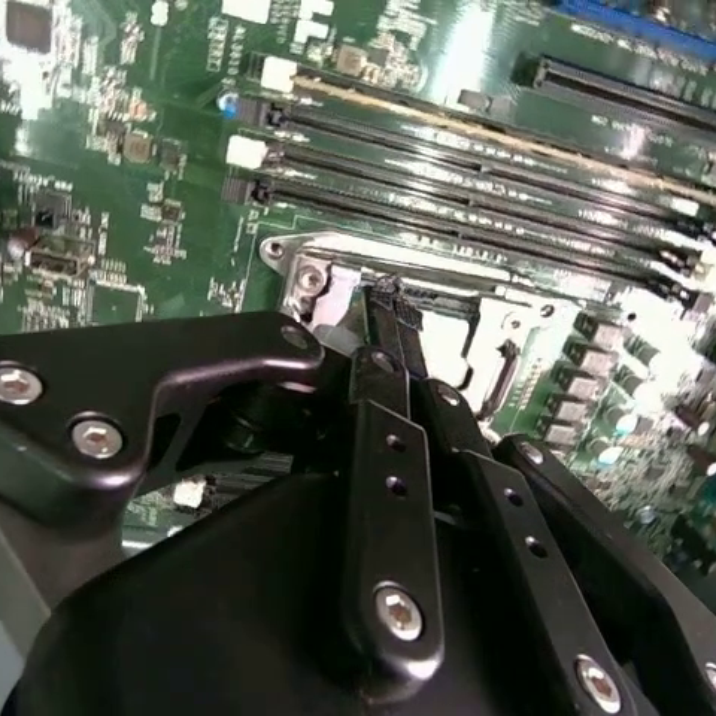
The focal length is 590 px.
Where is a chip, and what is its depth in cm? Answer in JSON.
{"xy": [30, 36], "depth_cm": 15.2}
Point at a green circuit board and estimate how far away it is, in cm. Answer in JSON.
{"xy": [103, 120], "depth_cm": 16.2}
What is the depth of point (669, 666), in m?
0.081
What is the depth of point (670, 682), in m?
0.079
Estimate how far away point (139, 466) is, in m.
0.072
